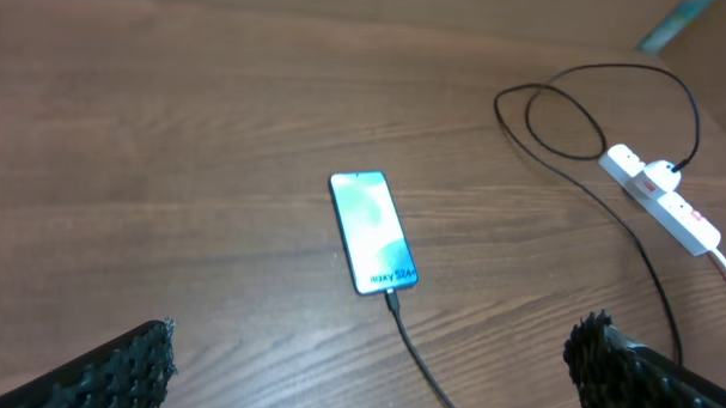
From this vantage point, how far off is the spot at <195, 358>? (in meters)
0.355 m

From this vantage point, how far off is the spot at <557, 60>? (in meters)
0.818 m

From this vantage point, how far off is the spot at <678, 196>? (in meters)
0.634 m

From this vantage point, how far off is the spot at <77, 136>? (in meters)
0.439 m

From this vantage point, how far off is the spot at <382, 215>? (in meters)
0.481 m

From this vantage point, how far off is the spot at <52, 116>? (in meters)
0.443 m

